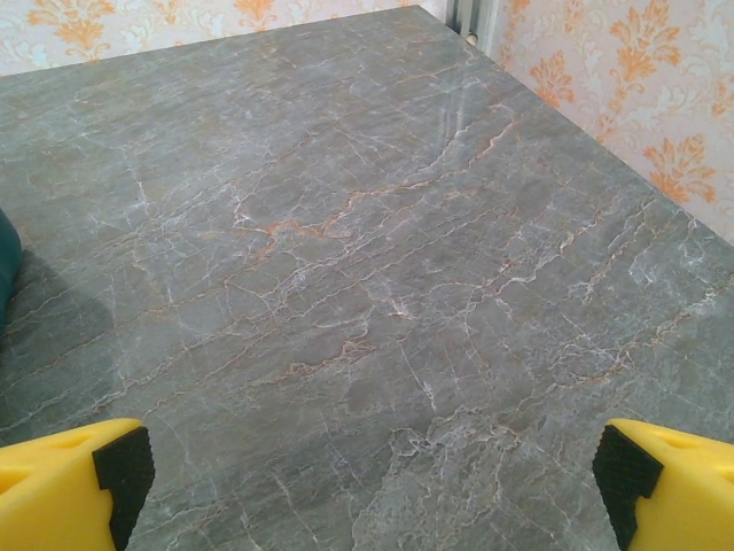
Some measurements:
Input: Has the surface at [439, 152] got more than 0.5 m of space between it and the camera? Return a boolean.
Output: False
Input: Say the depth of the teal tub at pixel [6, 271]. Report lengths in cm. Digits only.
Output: 20.1
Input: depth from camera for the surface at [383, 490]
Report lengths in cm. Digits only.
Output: 15.0
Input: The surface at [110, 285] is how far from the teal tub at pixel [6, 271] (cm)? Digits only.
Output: 4.4
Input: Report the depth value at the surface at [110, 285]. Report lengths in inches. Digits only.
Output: 8.3
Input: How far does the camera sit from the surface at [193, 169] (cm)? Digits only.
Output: 26.9
